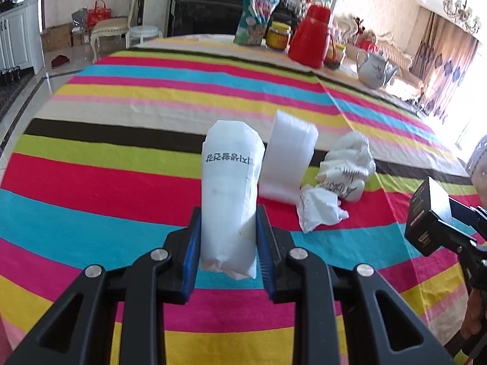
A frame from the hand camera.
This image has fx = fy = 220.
Question: If the teapot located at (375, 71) got shoved away from the jar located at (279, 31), would it move to the right from the camera's view?
Answer: yes

Question: If I put my fingers on the left side of the teapot, from the camera's view, are they between the teapot and the white packet located at (233, 150)?
Answer: yes

